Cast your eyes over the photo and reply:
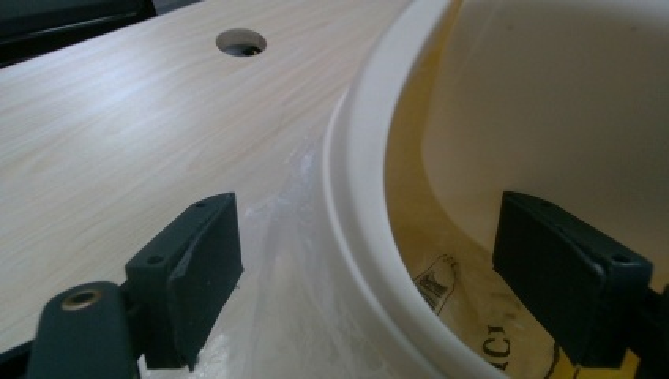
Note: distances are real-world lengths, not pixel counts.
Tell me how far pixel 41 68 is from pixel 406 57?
336mm

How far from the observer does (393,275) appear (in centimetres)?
7.1

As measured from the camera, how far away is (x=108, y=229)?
211mm

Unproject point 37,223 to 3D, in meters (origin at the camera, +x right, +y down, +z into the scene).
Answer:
(-0.181, 0.020, 0.206)

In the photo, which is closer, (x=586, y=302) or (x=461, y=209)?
(x=586, y=302)

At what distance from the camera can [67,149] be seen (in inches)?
9.45

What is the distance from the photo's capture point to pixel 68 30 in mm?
694

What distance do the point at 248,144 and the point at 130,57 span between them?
147 millimetres

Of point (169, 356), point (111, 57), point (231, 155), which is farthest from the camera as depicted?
point (111, 57)

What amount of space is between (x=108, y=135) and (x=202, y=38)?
143 millimetres

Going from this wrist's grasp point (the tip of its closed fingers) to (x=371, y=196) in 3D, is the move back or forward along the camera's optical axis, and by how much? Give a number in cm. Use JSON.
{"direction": "back", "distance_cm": 3.8}

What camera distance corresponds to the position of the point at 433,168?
4.84 inches

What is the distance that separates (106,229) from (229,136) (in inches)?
4.20

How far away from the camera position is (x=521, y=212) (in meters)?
0.086

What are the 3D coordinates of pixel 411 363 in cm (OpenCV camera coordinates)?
(1.6, 3.7, 7.2)

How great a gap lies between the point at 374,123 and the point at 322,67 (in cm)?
28.6

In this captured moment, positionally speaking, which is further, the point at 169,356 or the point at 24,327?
the point at 24,327

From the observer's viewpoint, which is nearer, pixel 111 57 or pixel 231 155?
pixel 231 155

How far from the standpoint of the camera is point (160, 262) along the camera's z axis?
0.064 metres

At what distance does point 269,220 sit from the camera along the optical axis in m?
0.227

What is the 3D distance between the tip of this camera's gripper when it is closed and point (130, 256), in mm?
163

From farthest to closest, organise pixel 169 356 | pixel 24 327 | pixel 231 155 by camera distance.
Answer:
pixel 231 155, pixel 24 327, pixel 169 356

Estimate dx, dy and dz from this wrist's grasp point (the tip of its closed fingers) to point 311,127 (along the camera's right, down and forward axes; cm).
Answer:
(-2.9, -6.0, 17.7)

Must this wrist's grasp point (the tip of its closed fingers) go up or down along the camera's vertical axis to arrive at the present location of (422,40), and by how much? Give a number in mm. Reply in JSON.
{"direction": "up", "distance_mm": 41}

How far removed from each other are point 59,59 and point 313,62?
0.221 metres

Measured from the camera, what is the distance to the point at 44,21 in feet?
2.215

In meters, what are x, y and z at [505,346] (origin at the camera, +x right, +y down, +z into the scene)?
(0.097, 0.089, 0.193)
